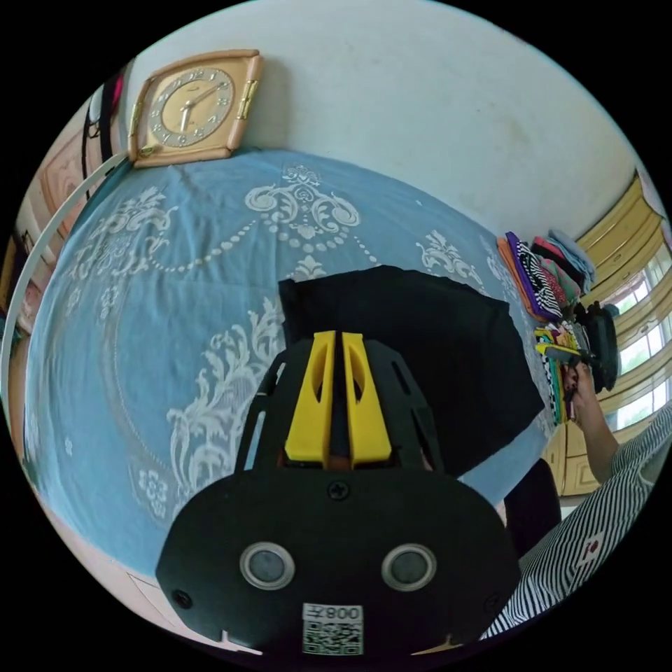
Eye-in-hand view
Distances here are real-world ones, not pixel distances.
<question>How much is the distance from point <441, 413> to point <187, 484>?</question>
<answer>463 millimeters.</answer>
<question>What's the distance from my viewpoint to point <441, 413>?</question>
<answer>356 millimeters.</answer>
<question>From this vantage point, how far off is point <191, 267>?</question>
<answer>304 millimeters.</answer>
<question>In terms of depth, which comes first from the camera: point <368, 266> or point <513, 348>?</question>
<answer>Point <368, 266>.</answer>
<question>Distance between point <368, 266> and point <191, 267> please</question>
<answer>386 millimeters.</answer>
